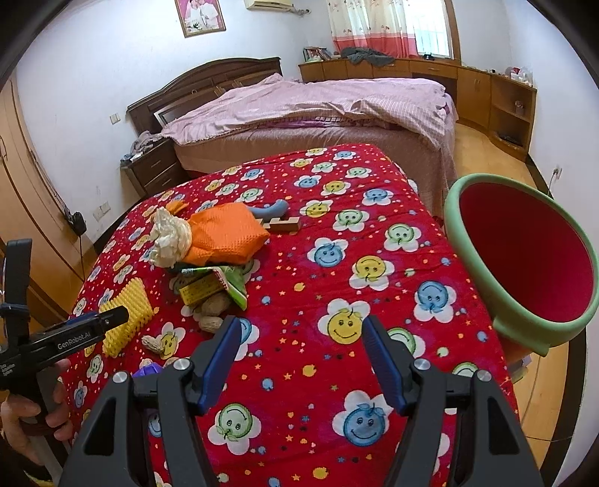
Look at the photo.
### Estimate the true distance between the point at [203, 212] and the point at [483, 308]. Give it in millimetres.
Around 290 mm.

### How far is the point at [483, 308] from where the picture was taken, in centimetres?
Around 14.0 cm.

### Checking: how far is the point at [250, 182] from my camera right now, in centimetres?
Around 35.4 cm.

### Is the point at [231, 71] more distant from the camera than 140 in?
No.

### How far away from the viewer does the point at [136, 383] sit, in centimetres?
Around 6.3 cm.

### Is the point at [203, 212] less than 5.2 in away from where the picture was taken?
No.

